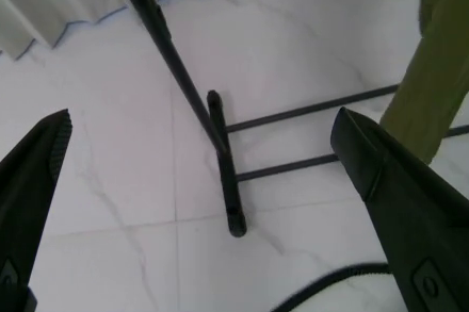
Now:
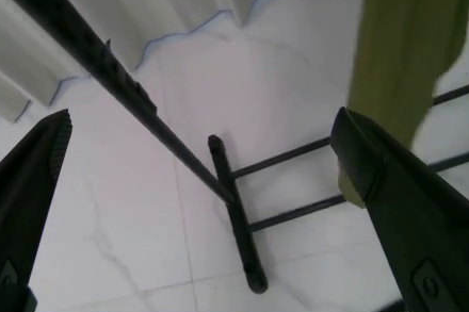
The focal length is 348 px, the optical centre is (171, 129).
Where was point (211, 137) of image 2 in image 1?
[211, 92]
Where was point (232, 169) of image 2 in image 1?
[227, 124]
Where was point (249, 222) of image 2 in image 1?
[237, 172]
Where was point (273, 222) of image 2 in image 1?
[259, 174]
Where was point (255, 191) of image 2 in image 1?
[246, 145]
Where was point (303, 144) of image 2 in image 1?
[298, 108]
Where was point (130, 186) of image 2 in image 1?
[126, 131]
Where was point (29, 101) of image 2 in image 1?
[33, 40]
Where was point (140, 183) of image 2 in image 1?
[136, 129]
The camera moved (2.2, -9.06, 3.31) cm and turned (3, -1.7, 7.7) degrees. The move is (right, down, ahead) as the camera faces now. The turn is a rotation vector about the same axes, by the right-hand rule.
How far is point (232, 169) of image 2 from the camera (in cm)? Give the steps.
Same point in image 1: (227, 124)
Lens distortion: small
Without the rotation = (227, 124) rotated by (-3, 1.7, -7.7) degrees = (238, 134)
Shift in y = 134 - 169 = -35 px
Pixels from centre = 134 - 129 = 5 px
Depth = (focal length * move down - pixels from centre * move ahead) / shift = (348 * (-9.06) - 5 * 3.31) / (-35) = (-3152.88 - 16.55) / (-35) = -3169.43 / (-35) = 90.6 cm
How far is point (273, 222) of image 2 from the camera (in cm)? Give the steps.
Same point in image 1: (259, 174)
Lens distortion: small
Without the rotation = (259, 174) rotated by (-3, 1.7, -7.7) degrees = (277, 180)
Shift in y = 180 - 222 = -42 px
Pixels from centre = 180 - 129 = 51 px
Depth = (focal length * move down - pixels from centre * move ahead) / shift = (348 * (-9.06) - 51 * 3.31) / (-42) = (-3152.88 - 168.81) / (-42) = -3321.69 / (-42) = 79.1 cm
